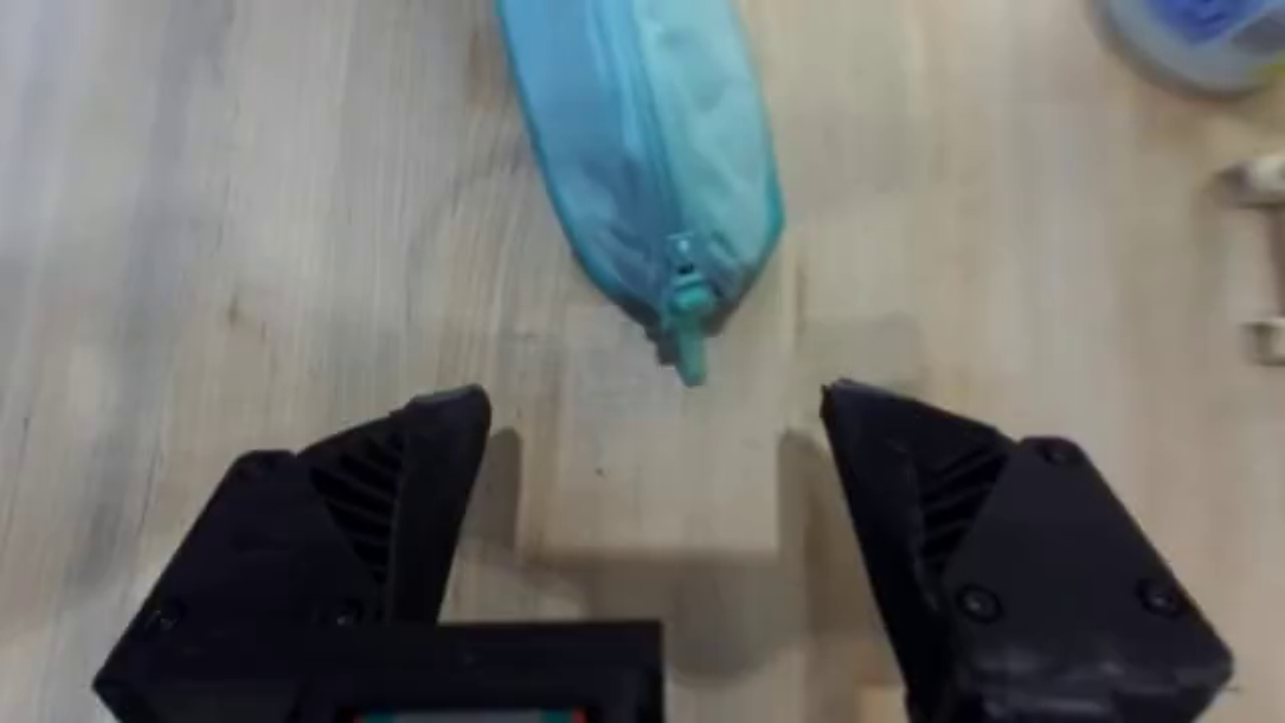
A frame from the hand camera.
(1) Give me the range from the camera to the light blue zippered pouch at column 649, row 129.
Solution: About 0.20 m
